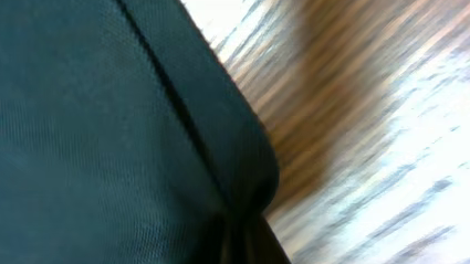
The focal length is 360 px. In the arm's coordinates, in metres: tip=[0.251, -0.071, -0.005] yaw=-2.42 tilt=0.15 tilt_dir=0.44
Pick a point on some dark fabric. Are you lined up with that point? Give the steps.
Dark fabric: pixel (81, 167)
Where the gripper would land: (238, 222)
Offset right in the image ≈ -0.045 m
Offset up in the image ≈ 0.013 m
Image right, in the arm's axes = (cos(yaw), sin(yaw)) = (cos(-2.42), sin(-2.42)) = (-0.751, -0.661)
Image up, in the arm's axes = (-sin(yaw), cos(yaw)) = (0.661, -0.751)
Move = offset right * image right + offset up * image up = -0.045 * (-0.751, -0.661) + 0.013 * (0.661, -0.751) = (0.042, 0.020) m
New position = tip + move = (0.251, -0.071) + (0.042, 0.020) = (0.293, -0.051) m
Length of the move = sqrt(0.042^2 + 0.020^2) = 0.047 m
Lined up (within 0.02 m)? 0.047 >= 0.02, so no
